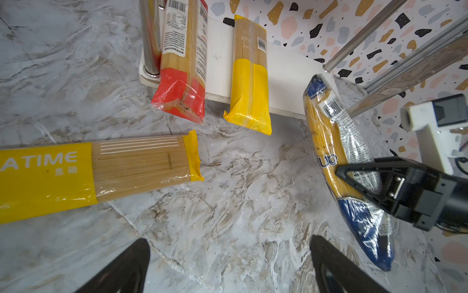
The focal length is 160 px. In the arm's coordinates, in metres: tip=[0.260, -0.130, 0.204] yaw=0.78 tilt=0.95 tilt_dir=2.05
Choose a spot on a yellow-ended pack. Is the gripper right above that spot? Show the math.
Yellow-ended pack: at (249, 112)
Spot straight below the gripper: (182, 239)
Error right in the picture ≈ 0.079 m
Error up in the picture ≈ 0.182 m
Picture right, in the arm's axes = (cos(yaw), sin(yaw)) = (cos(0.78), sin(0.78)) = (0.711, 0.703)
Picture up, in the arm's axes = (-sin(yaw), cos(yaw)) = (-0.703, 0.711)
Move = error right × picture right + error up × picture up = 0.079 × (0.711, 0.703) + 0.182 × (-0.703, 0.711) = (-0.072, 0.185) m
Target = tip + move = (0.260, -0.130) + (-0.072, 0.185) = (0.188, 0.055) m
Distance to move = √((-0.072)² + 0.185²) = 0.199 m
Lined up (within 0.02 m)? 0.199 ≥ 0.02, so no
